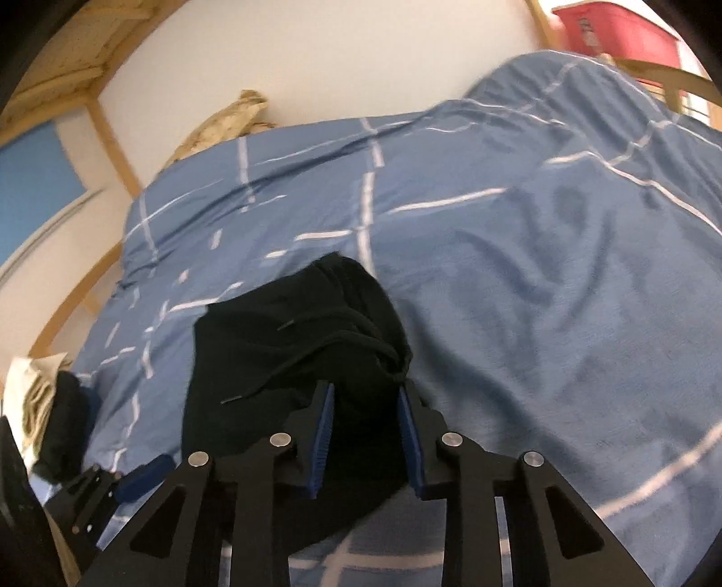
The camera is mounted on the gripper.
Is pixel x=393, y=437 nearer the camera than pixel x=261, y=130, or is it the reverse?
pixel x=393, y=437
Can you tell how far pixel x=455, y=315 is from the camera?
approx. 0.170 metres
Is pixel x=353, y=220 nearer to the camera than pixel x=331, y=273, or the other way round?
pixel x=331, y=273
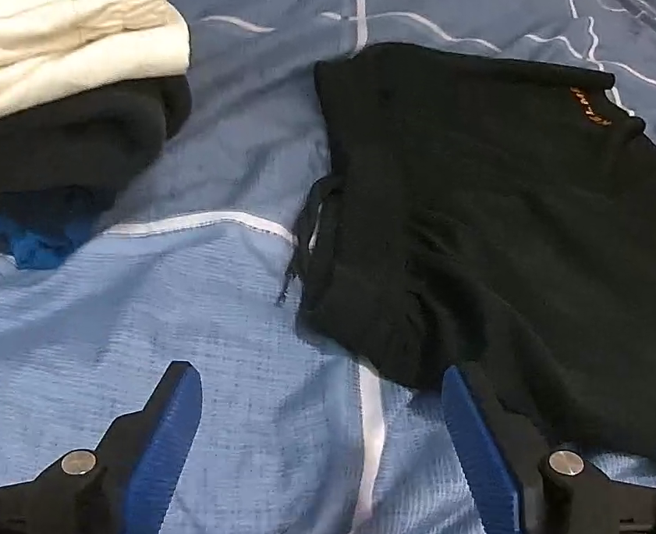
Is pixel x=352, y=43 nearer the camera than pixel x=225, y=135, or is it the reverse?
pixel x=225, y=135
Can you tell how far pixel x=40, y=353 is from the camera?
approx. 0.163 metres
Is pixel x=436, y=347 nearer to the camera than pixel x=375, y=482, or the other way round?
pixel x=375, y=482
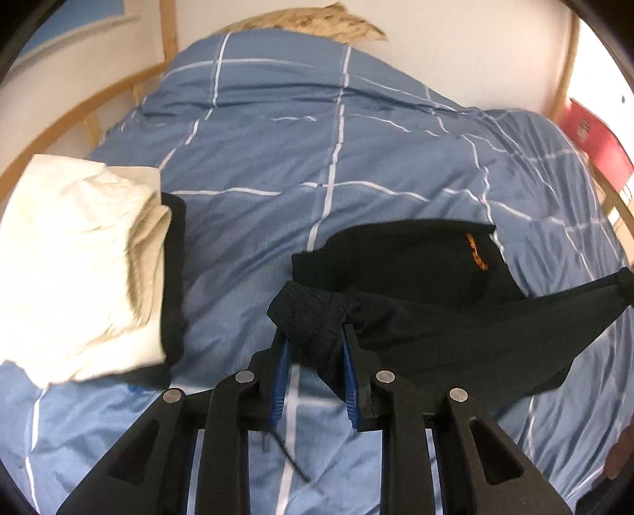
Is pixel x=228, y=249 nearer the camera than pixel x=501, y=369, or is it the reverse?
pixel x=501, y=369
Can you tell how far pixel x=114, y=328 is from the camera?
approx. 0.111 metres
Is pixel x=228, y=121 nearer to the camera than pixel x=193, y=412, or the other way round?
pixel x=193, y=412
